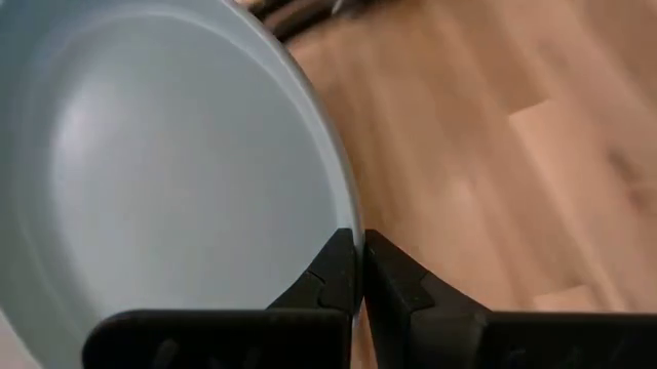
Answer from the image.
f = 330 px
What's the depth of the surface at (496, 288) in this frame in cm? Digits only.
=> 25.0
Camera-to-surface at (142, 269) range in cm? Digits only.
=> 15.6
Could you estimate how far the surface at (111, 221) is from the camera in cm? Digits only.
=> 15.9
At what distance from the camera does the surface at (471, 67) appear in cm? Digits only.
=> 30.1
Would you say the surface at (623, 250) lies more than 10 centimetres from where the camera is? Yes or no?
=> yes
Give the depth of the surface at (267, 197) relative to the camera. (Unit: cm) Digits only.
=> 12.5
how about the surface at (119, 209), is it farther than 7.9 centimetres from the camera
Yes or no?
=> yes
